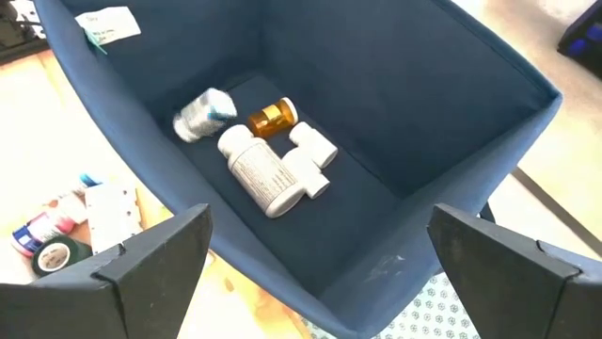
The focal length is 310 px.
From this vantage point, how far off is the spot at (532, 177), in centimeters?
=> 152.4 cm.
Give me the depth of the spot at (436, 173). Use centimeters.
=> The spot at (436, 173) sits about 37.9 cm away.
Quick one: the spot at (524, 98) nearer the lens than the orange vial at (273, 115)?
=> yes
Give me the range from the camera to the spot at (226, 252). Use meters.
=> 0.173 m or so.
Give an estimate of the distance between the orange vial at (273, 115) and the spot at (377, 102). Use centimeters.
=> approx 15.6 cm
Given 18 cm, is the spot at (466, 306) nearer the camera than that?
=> yes
